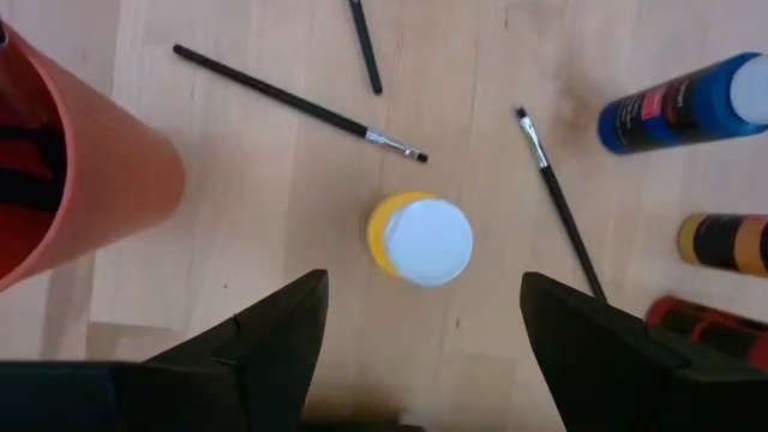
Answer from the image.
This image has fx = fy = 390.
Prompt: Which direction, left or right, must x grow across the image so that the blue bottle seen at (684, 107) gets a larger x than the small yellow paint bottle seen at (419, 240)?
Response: Right.

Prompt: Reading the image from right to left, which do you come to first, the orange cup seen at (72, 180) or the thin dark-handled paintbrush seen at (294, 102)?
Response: The thin dark-handled paintbrush.

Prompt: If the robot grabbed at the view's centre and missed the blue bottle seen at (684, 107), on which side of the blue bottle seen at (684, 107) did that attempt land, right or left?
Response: Left.

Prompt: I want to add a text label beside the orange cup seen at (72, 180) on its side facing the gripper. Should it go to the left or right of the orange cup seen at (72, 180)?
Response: Right.

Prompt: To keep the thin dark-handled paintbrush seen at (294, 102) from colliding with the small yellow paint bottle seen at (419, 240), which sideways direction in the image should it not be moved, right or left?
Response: Right.

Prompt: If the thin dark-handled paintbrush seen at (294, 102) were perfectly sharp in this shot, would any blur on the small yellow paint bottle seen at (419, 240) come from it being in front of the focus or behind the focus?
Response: In front of the focus.

